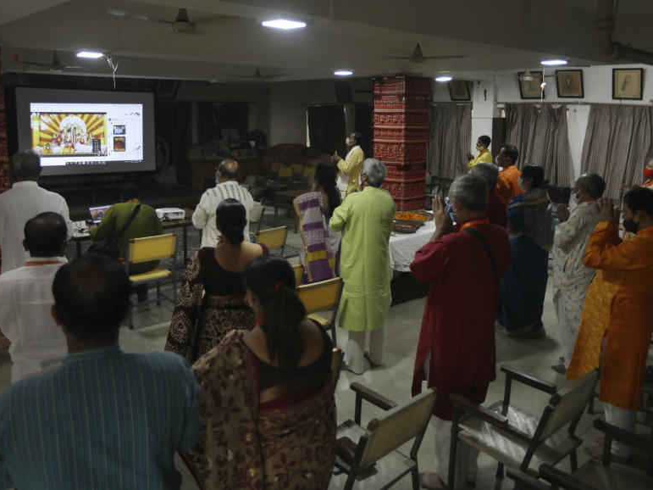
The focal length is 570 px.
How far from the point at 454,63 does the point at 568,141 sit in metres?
3.57

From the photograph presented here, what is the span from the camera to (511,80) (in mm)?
9718

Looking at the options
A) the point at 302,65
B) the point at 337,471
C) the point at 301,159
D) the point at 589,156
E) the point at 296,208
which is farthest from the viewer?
the point at 301,159

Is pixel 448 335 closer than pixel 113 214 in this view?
Yes

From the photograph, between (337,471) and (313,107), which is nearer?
(337,471)

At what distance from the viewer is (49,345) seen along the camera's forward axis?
8.17 ft

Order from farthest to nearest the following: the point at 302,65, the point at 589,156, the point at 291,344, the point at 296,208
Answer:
the point at 589,156
the point at 302,65
the point at 296,208
the point at 291,344

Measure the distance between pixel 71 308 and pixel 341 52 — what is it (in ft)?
19.2

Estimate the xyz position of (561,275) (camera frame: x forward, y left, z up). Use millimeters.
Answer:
(4052, -1705, -225)

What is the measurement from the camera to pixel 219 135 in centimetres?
1381

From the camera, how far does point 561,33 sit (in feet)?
15.9

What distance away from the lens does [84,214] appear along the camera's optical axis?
992 cm

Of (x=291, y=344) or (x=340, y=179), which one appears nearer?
(x=291, y=344)

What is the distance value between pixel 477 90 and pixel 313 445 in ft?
31.5

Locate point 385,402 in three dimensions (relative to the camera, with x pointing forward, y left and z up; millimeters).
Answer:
(2529, -266, -702)

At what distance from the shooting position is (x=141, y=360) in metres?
1.44

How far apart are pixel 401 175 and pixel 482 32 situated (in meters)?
3.63

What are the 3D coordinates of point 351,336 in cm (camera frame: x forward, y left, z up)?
(426, -19, -69)

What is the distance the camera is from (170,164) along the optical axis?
13.0m

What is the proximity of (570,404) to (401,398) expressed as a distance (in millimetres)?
1623

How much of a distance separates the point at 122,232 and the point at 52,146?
545 cm

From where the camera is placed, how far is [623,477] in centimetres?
239

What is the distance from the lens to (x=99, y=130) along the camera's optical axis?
1036cm
